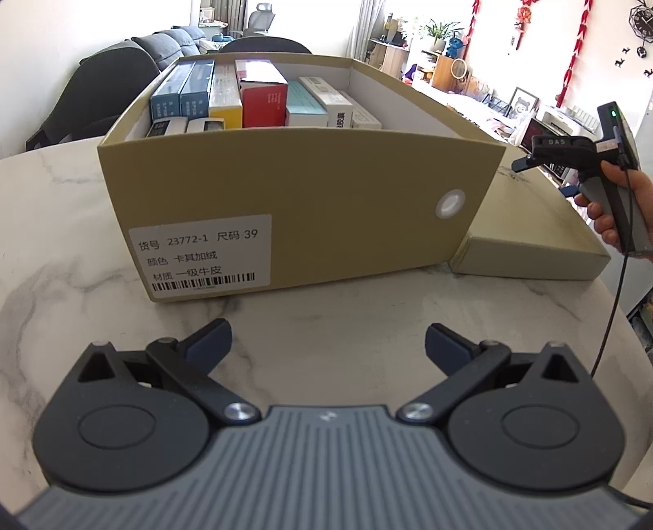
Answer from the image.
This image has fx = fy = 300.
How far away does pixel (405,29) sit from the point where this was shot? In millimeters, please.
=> About 2738 millimeters
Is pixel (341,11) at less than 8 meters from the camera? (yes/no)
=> Yes
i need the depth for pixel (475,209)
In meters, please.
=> About 0.203 meters
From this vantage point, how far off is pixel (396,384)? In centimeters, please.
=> About 16.8 centimeters
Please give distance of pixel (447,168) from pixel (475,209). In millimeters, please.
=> About 55 millimeters
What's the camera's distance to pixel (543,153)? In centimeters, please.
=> About 26.0 centimeters
